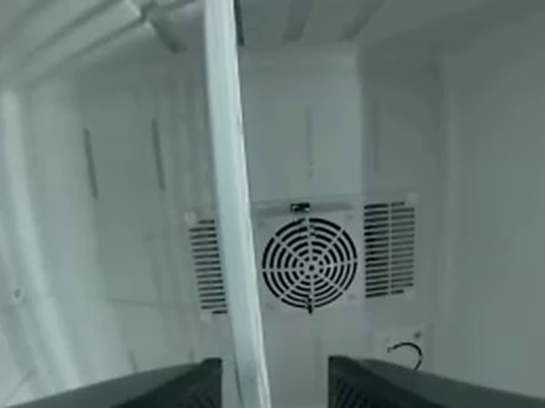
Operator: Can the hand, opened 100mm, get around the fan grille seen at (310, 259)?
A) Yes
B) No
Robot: A
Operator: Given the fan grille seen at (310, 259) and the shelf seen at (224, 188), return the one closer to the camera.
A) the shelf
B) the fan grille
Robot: A
